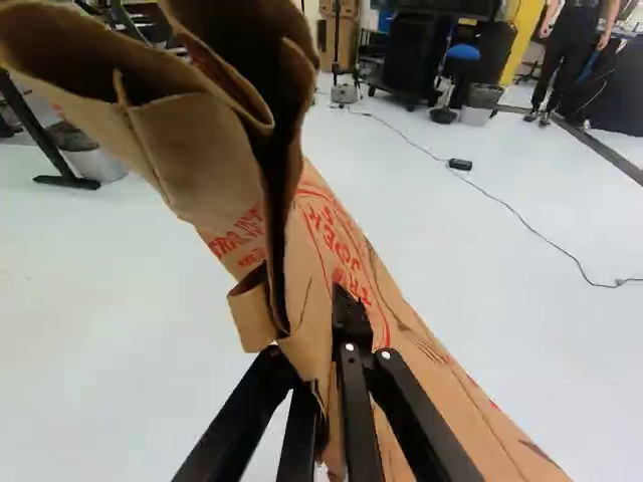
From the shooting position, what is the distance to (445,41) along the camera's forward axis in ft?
8.989

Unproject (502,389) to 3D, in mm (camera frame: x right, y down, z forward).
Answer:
(640, 507, 876)

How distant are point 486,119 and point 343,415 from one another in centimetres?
373.5

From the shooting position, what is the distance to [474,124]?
290.3cm

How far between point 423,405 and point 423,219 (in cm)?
160.3

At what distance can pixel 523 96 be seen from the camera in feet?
13.149

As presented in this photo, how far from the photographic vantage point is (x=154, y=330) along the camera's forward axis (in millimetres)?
990

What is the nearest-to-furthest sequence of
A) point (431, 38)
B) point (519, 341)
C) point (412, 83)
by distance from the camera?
point (519, 341) → point (431, 38) → point (412, 83)

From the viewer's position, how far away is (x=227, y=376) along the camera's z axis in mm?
888

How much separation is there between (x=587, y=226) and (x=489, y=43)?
223.8cm

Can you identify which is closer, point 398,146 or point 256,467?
point 256,467

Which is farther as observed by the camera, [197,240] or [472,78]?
[472,78]

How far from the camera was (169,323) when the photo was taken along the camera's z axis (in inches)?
39.91

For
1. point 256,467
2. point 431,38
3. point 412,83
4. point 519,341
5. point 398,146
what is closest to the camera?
point 256,467

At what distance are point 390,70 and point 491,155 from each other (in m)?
1.889

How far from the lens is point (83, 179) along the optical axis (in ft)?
5.458

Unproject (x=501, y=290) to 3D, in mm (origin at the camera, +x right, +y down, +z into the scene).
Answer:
(861, 193, 1194)

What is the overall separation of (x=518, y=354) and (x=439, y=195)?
116.5 centimetres

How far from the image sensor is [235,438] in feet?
0.283

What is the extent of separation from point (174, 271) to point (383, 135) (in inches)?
92.22

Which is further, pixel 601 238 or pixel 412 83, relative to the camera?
pixel 412 83

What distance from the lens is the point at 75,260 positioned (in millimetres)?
1218

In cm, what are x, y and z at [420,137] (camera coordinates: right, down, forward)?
(96.8, -123.5, 255.5)
